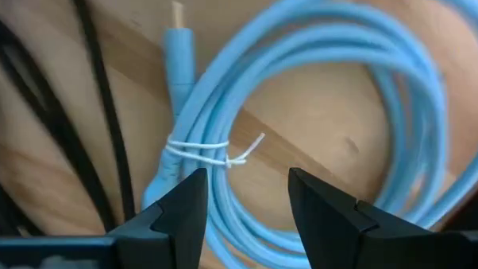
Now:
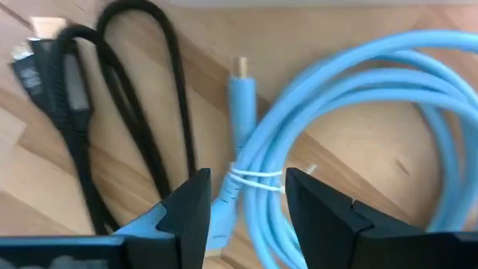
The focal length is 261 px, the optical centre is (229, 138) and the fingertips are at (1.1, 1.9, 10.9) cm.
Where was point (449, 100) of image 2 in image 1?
[395, 60]
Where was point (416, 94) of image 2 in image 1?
[361, 53]
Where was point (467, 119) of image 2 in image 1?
[415, 83]
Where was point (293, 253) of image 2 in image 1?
[248, 239]
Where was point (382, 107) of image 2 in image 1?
[326, 69]
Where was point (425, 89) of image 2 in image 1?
[369, 47]
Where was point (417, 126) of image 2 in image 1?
[362, 94]
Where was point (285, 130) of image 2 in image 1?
[228, 96]
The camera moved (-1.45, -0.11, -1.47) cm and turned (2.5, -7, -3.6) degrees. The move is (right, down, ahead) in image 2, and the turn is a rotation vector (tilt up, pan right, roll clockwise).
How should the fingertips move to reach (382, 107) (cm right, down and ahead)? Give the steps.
Same point in image 1: (326, 69)
Lens distortion: too large to triangulate
Depth ≈ 13.6 cm
Right of the camera ≈ 8.1 cm
Down from the camera ≈ -1.7 cm
Offset = (right, down, depth) − fingertips = (8.1, -1.7, 13.6) − (1.1, 1.9, 10.9) = (7.0, -3.6, 2.7) cm
Between the fingers? no
